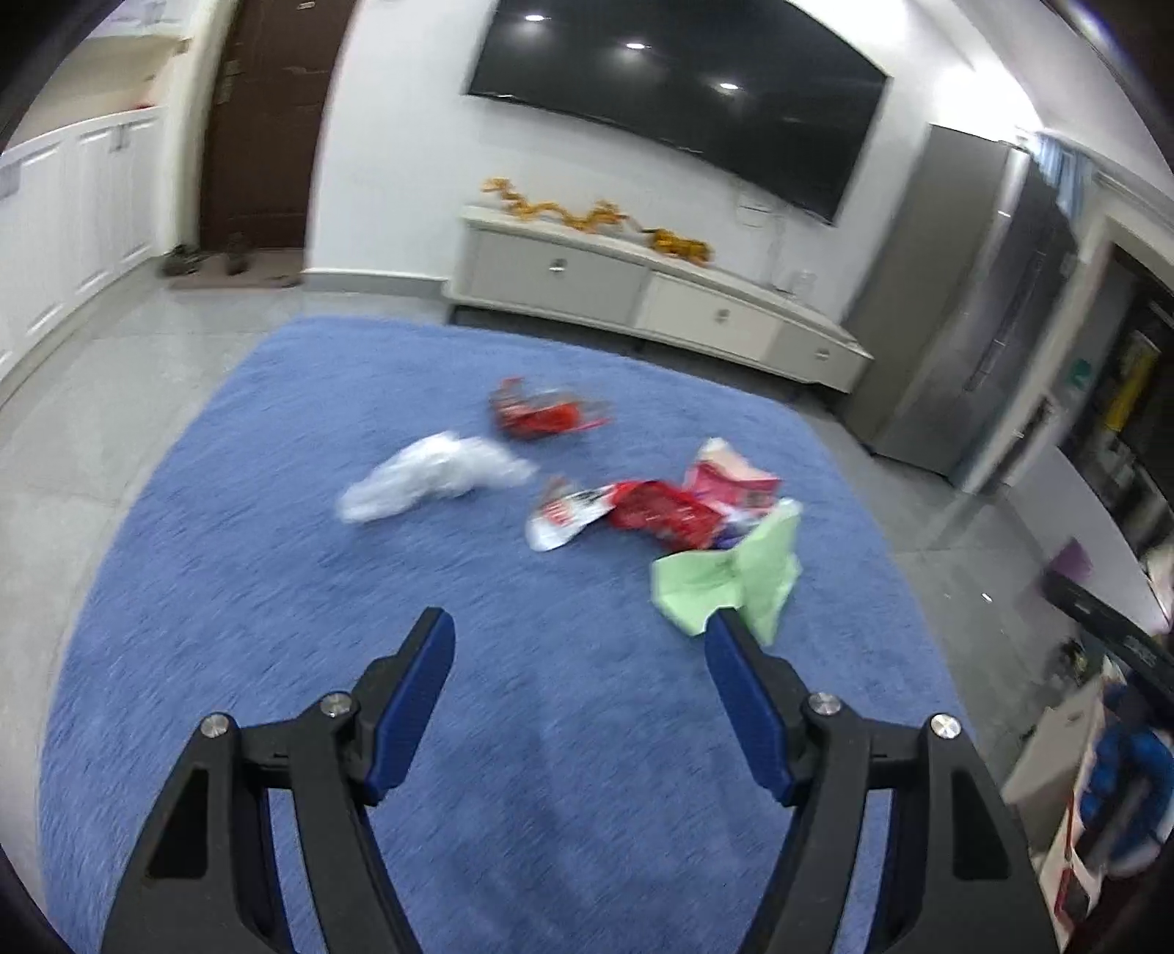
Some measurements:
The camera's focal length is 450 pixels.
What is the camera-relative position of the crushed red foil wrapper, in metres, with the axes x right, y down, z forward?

(-0.024, -0.051, 0.289)

